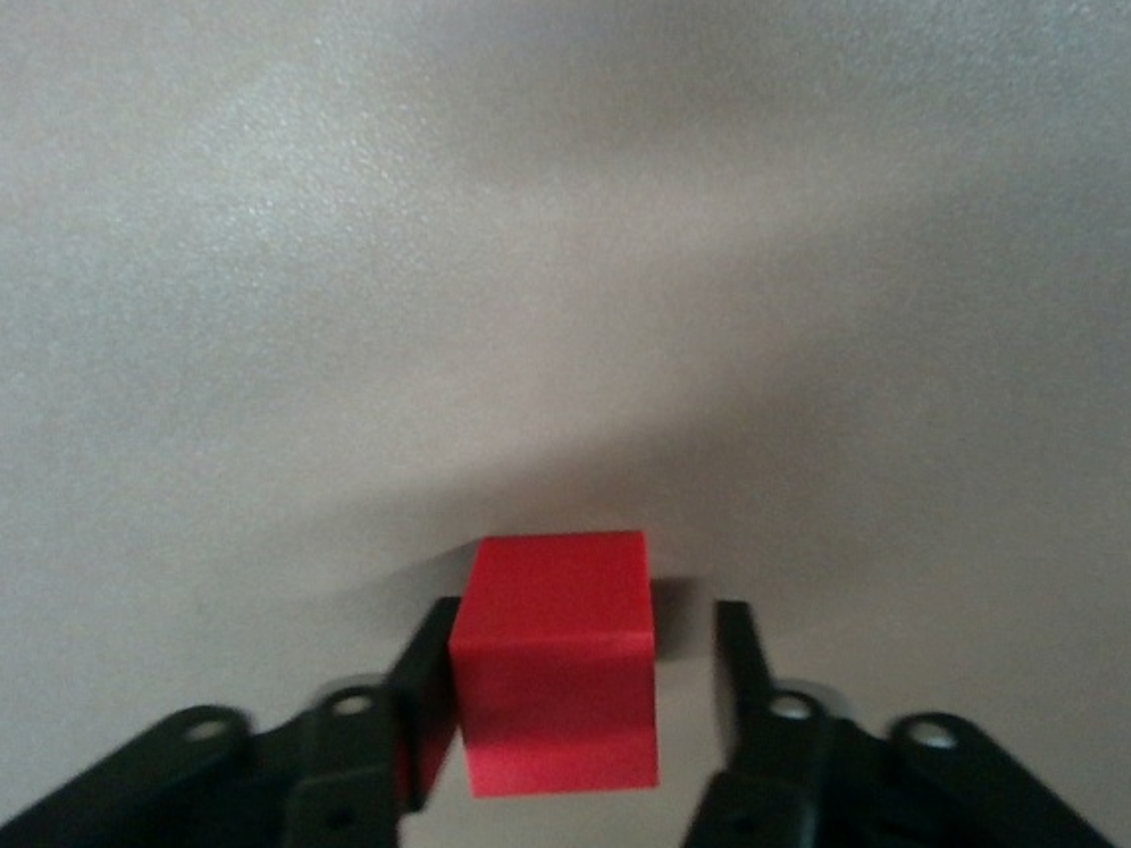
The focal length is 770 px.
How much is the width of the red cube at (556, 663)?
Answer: 3.4 centimetres
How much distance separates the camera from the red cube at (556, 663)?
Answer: 12.7 centimetres
